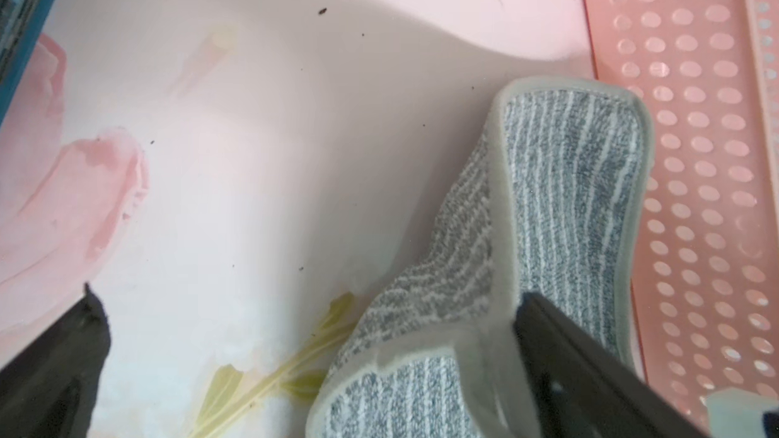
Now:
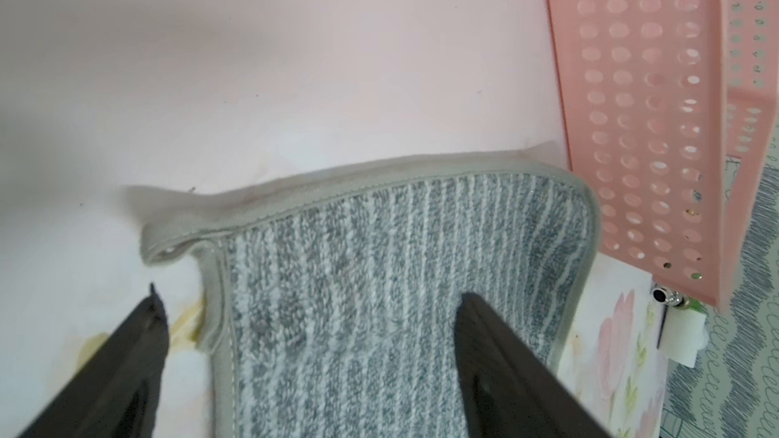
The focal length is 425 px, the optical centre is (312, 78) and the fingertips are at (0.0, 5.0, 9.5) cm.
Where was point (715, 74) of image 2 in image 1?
[774, 243]
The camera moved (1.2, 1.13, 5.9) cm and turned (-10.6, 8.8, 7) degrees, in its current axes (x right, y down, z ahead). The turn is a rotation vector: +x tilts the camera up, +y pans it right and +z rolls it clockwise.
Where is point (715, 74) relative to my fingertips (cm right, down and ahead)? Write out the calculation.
Match in image 1: (774, 243)
Lens distortion: small
Without the rotation = (774, 243) rotated by (10.6, -8.8, -7) degrees = (647, 99)
Disparity in x = 647 - 715 = -68 px
Pixels from centre = 647 - 312 = 335 px
Depth = (focal length * move right - pixels from centre * move ahead) / disparity = (425 * 1.2 - 335 * 5.9) / (-68) = (510 - 1976.5) / (-68) = -1466.5 / (-68) = 21.6 cm
Right of the camera = (x - centre x) * depth / focal length = (715 - 312) * 21.6 / 425 = 20.5 cm
Down from the camera = (y - centre y) * depth / focal length = (74 - 78) * 21.6 / 425 = -0.2 cm
Offset = (right, down, depth) - fingertips = (20.5, -0.2, 21.6) - (0.0, 5.0, 9.5) = (20.5, -5.2, 12.1) cm
Is that point where the fingertips would close? no
